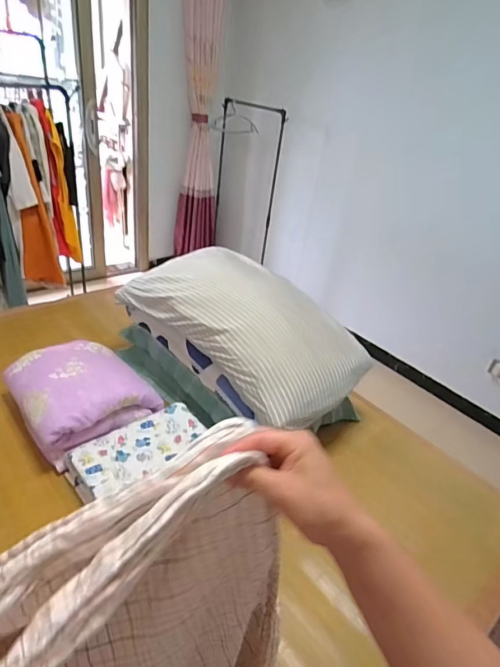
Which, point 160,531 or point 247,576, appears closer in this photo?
point 160,531

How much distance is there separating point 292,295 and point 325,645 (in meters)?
0.854

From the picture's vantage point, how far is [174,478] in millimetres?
363

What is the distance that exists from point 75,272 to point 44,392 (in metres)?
1.640

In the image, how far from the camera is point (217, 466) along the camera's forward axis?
34.0 centimetres

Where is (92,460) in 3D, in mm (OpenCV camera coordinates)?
(-373, 300, 994)

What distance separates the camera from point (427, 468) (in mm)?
1142

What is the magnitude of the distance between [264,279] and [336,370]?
38.2cm

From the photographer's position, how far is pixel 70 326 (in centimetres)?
164.2

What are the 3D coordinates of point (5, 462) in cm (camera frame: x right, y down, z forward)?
(-59.8, 31.5, 102.9)

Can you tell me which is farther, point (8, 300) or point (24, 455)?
point (8, 300)

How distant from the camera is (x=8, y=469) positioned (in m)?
1.015

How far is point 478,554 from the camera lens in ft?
3.327

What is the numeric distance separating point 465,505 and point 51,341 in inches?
57.48

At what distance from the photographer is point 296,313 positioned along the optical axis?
117.6 cm

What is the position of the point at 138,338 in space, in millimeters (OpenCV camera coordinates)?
(-380, 16, 1438)

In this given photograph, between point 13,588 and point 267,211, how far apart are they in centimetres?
273.4

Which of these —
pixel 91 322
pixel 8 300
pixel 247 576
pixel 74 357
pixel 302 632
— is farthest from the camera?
pixel 8 300

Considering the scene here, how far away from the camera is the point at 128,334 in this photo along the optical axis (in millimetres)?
1466

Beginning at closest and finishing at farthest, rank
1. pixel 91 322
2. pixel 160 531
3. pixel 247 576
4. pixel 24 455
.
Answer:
pixel 160 531, pixel 247 576, pixel 24 455, pixel 91 322

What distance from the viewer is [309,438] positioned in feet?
1.208

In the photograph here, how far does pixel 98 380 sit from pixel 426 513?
90.0 centimetres

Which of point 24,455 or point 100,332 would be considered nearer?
point 24,455
